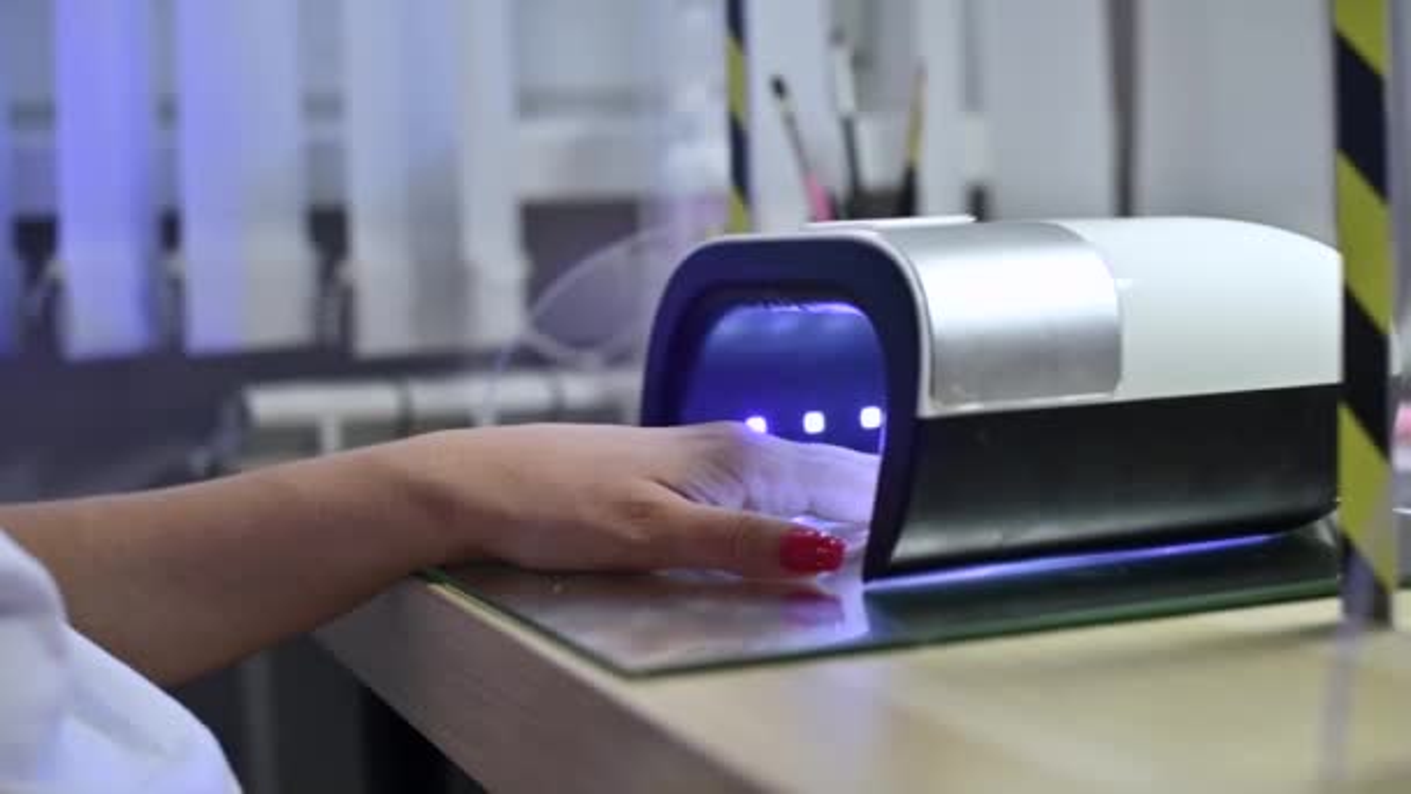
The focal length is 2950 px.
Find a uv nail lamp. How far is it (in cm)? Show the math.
Pixel: (1026, 379)
Endpoints: (650, 344), (1333, 407)
Apparent size = √((1333 - 650)² + (407 - 344)²) = 686 px
Real size ≈ 21.0 cm
Depth = focal length × real size / apparent size = 2950 × 21.0 / 686 = 90.3 cm
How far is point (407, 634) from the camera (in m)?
0.92
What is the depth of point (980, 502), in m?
0.88
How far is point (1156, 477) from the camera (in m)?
0.91
